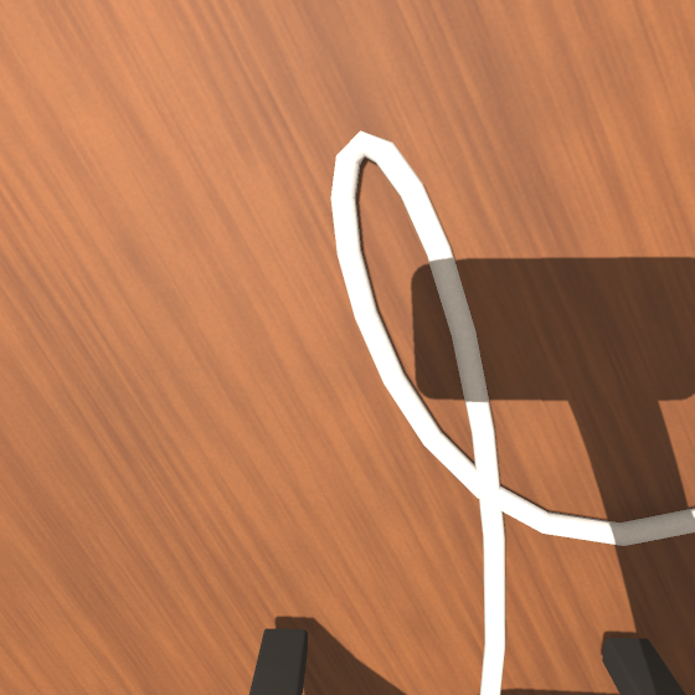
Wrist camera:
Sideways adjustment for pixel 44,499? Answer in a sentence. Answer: The arm's lateral step to align the jaws with pixel 44,499 is 3.7 inches to the left.
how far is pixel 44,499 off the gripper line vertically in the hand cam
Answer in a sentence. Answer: To line the gripper up with pixel 44,499 in its own frame, it must move 1.2 inches up.
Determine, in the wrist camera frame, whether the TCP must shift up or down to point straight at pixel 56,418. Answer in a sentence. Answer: To point right at pixel 56,418, the image-frame shift for the gripper is up.
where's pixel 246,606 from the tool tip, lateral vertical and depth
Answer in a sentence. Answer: The TCP reaches pixel 246,606 after a tool-frame translation of 1.9 inches to the left, 0.2 inches up and 0.2 inches forward.
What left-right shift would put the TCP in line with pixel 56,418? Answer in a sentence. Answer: Measured left/right from the fingertips, pixel 56,418 sits 3.5 inches to the left.
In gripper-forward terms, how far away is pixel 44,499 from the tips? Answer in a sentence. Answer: Ignoring sideways offset, pixel 44,499 is ahead of the fingertips along the gripper's axis by 0.3 inches.
